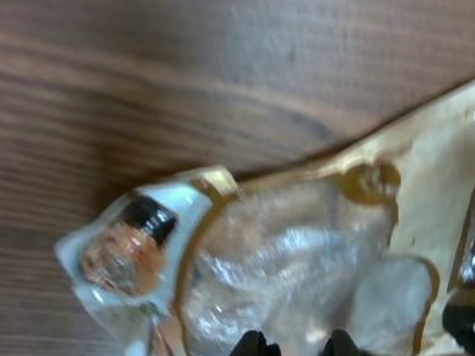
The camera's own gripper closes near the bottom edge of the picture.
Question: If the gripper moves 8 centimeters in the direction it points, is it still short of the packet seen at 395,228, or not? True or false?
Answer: True.

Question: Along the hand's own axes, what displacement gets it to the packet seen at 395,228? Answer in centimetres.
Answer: Right by 5.4 centimeters / down by 2.1 centimeters / forward by 10.2 centimeters.

